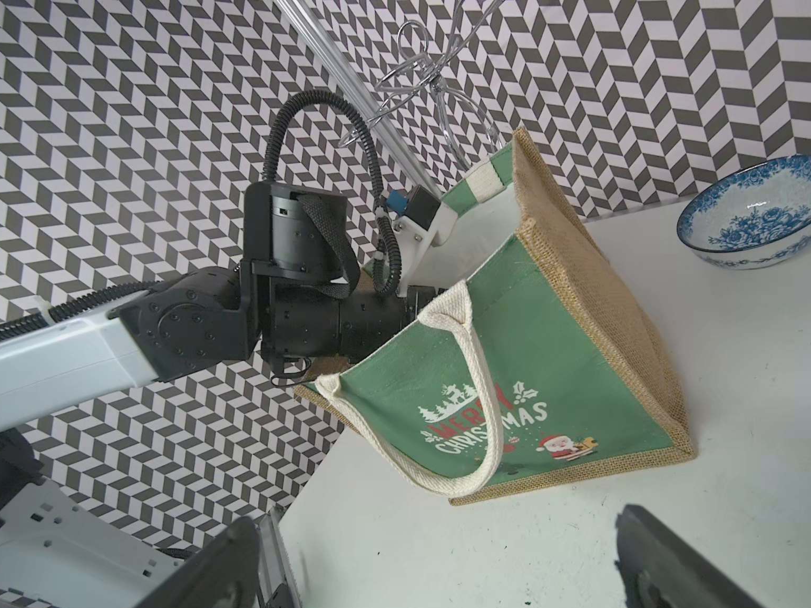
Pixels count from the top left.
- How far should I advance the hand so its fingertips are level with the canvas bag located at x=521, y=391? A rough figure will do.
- 0.16 m
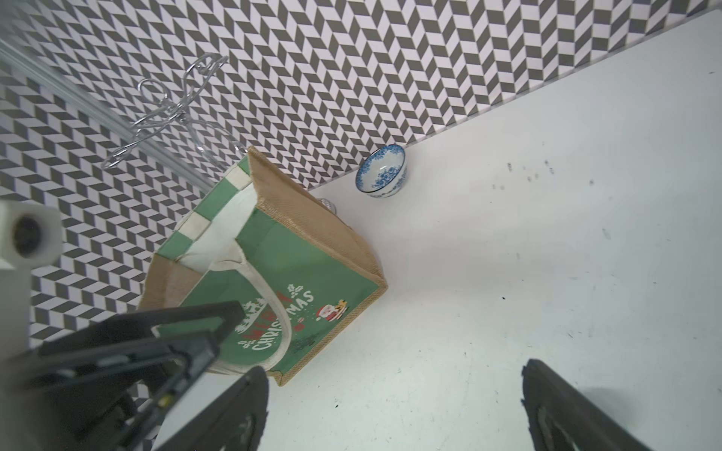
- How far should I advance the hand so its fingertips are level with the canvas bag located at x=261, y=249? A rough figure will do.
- 0.19 m
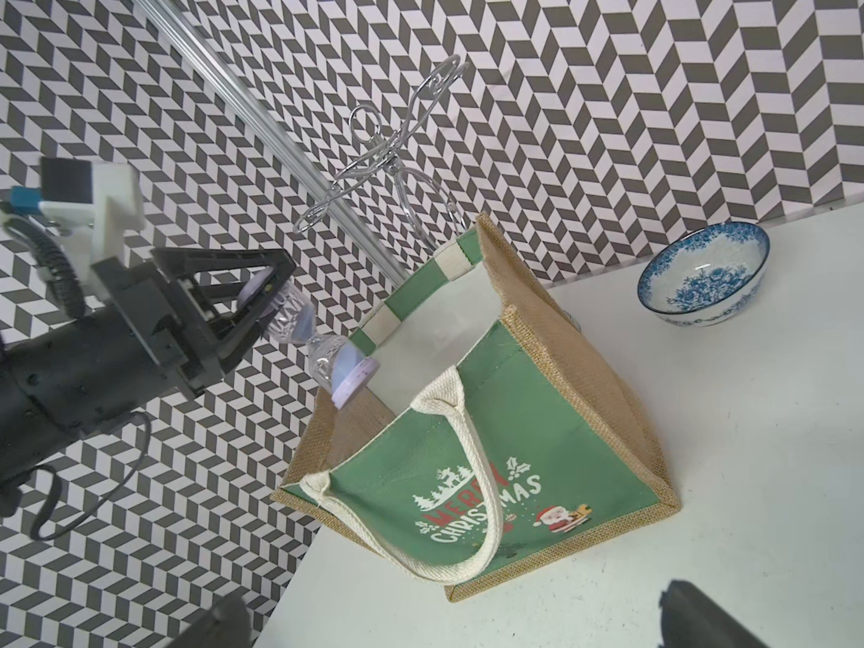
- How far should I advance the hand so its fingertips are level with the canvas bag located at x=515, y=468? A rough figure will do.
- 0.19 m
